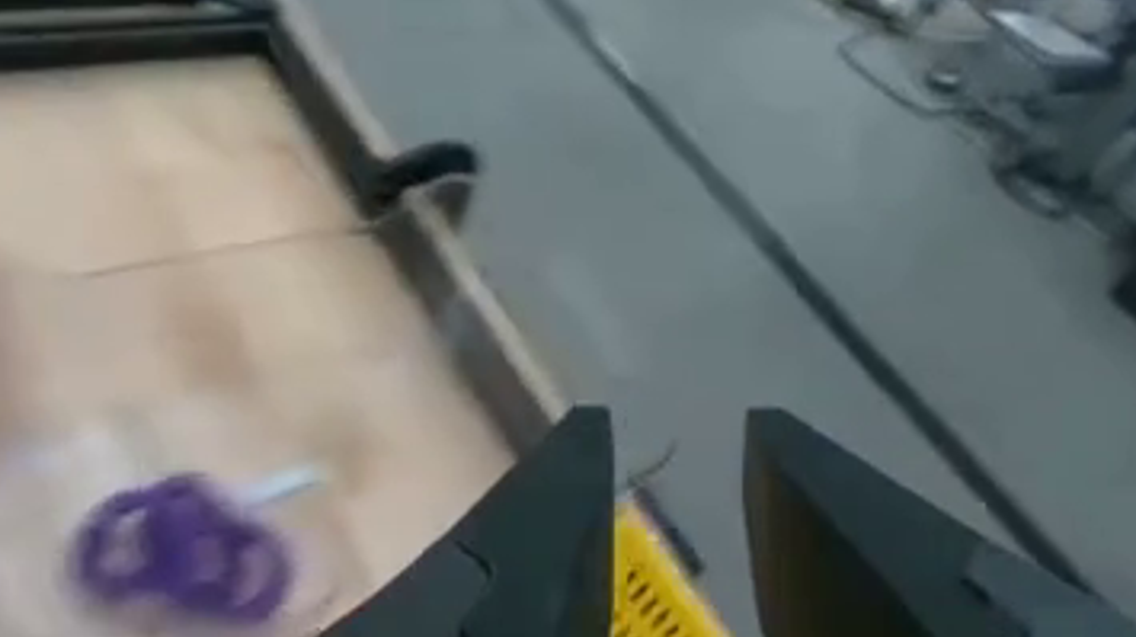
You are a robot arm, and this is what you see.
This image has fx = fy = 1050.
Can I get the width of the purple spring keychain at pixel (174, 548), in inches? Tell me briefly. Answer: The breadth of the purple spring keychain at pixel (174, 548) is about 2.1 inches.
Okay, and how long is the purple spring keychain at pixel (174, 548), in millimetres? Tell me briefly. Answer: Along its longest axis, the purple spring keychain at pixel (174, 548) measures 80 millimetres.
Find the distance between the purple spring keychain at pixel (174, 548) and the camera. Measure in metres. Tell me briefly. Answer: The range from the camera to the purple spring keychain at pixel (174, 548) is 0.398 metres.
